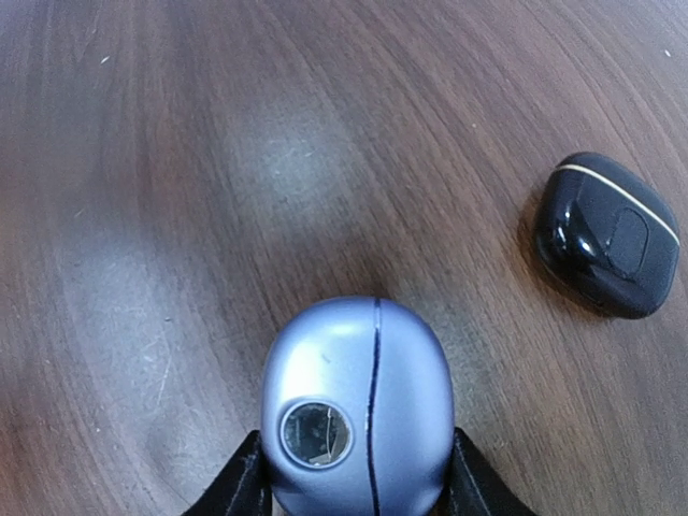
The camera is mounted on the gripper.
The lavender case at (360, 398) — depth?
0.073 meters
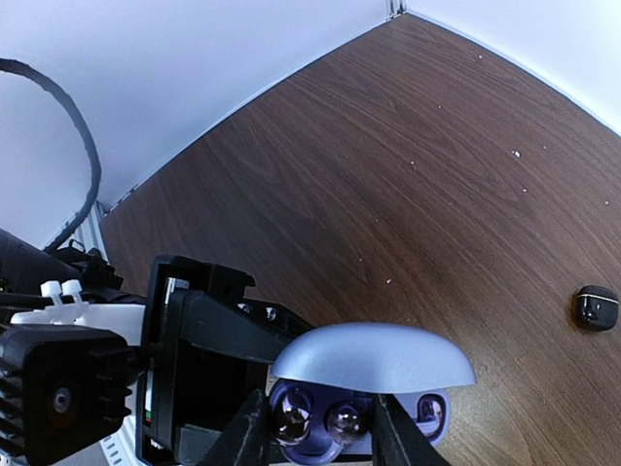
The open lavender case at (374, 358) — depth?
0.082 meters
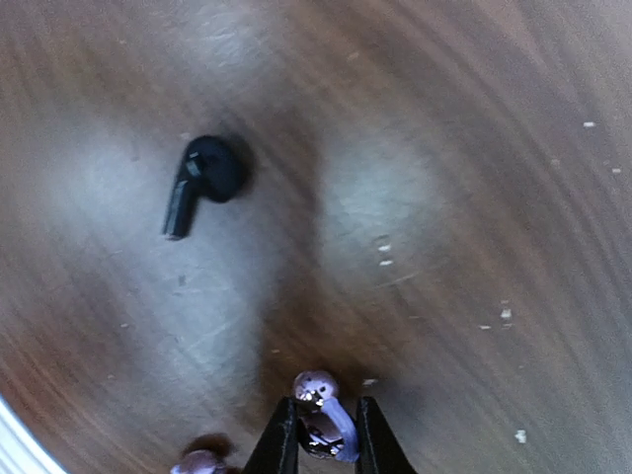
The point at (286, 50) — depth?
0.086 meters
